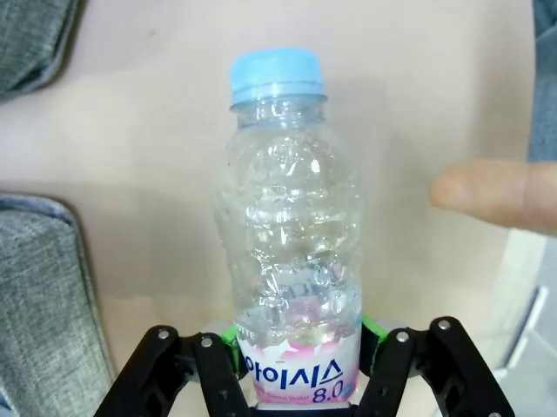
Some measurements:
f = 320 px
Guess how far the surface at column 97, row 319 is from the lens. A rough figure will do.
about 16 cm
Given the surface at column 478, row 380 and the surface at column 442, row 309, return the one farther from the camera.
the surface at column 442, row 309
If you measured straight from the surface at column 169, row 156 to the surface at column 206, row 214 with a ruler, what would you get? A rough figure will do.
about 3 cm
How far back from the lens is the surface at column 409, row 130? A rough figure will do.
about 13 cm
